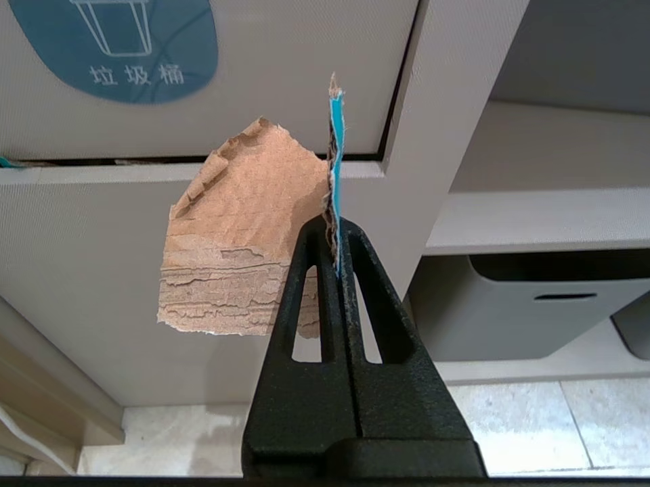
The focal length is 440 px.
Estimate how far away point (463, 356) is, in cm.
75.5
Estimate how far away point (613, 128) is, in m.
0.53
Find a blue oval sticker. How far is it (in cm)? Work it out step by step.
Position in the image: (128, 49)
Endpoints: (36, 52), (217, 52)
Apparent span = 217 - 36 = 181 px
True span ~ 9.8 cm
Distance = focal length * true span / apparent span = 440 * 9.8 / 181 = 23.8 cm
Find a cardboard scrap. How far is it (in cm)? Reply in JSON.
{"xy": [257, 190], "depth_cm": 15.4}
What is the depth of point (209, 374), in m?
0.65
